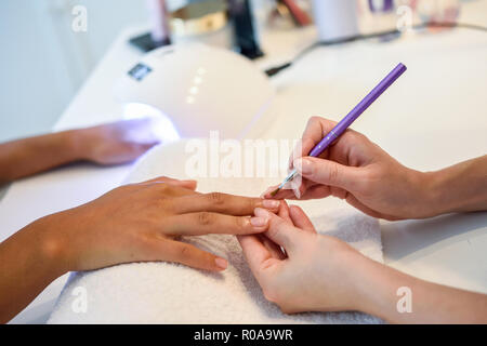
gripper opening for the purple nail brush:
0.8 cm.
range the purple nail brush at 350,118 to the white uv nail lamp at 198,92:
23.0 cm.
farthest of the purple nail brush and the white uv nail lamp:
The white uv nail lamp.
